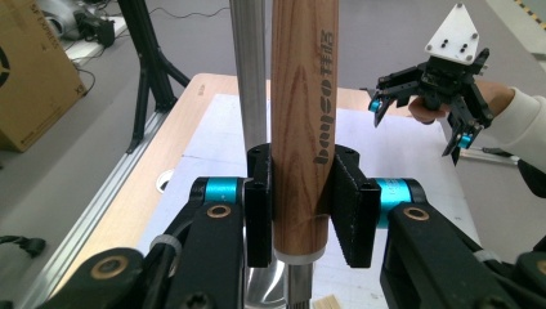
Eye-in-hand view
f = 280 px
Question: nearer the camera? pixel (300, 103) or pixel (469, 63)
Answer: Pixel (300, 103)

Question: nearer the camera? pixel (493, 43) or pixel (310, 135)
Answer: Pixel (310, 135)

Question: nearer the camera? pixel (220, 48) or pixel (477, 156)
Answer: Pixel (477, 156)

